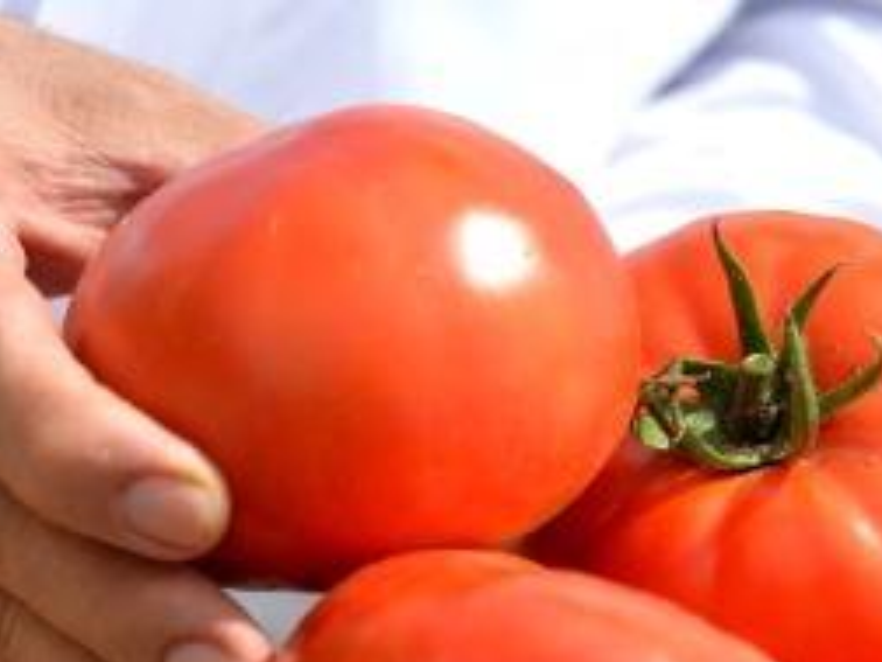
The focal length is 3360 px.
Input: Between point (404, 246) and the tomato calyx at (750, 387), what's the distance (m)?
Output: 0.069 m
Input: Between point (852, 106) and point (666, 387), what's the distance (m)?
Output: 0.189 m
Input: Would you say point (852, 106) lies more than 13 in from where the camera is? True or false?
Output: true
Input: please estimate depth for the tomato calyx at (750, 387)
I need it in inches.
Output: 20.2 in
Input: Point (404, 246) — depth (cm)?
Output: 46.8 cm
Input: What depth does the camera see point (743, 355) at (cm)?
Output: 51.6 cm
